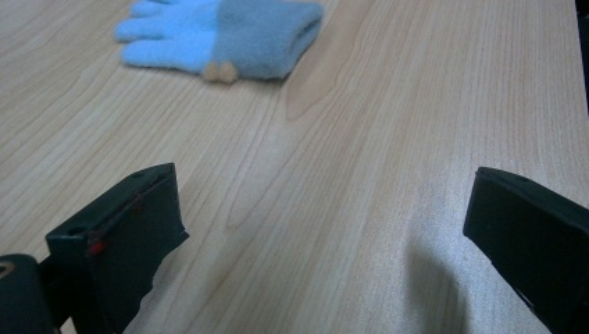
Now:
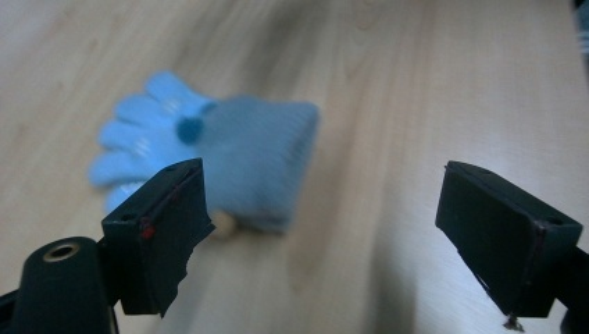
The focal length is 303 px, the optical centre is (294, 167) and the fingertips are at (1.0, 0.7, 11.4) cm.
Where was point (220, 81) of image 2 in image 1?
out of view
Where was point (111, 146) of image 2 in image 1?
[138, 14]
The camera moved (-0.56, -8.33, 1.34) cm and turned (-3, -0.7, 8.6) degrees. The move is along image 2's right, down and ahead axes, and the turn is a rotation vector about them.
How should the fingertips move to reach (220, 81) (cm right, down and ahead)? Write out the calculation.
Match in image 1: out of view, so can't triangulate
Depth ≈ 20.6 cm
Right of the camera = (x − centre x) × depth / focal length = (220 − 294) × 20.6 / 303 = -5.0 cm
Down from the camera = (y − centre y) × depth / focal length = (81 − 167) × 20.6 / 303 = -5.8 cm
Offset = (right, down, depth) − fingertips = (-5.0, -5.8, 20.6) − (1.0, 0.7, 11.4) = (-6.0, -6.5, 9.2) cm
Between the fingers? no
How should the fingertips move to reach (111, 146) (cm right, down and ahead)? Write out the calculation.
Match in image 1: (138, 14)
Lens distortion: small
With the camera's turn undone = (138, 14) rotated by (3, 0.7, -8.6) degrees = (116, 20)
Disparity in y = 20 − 146 = -126 px
Pixels from centre = 20 − 167 = -147 px
Depth = (focal length × move down − pixels from centre × move ahead) / disparity = (303 × (-8.33) − (-147) × 1.34) / (-126) = (-2523.99 − (-196.98)) / (-126) = -2327.01 / (-126) = 18.5 cm
Right of the camera = (x − centre x) × depth / focal length = (111 − 294) × 18.5 / 303 = -11.2 cm
Down from the camera = (y − centre y) × depth / focal length = (146 − 167) × 18.5 / 303 = -1.3 cm
Offset = (right, down, depth) − fingertips = (-11.2, -1.3, 18.5) − (1.0, 0.7, 11.4) = (-12.2, -2.0, 7.1) cm
Between the fingers? no
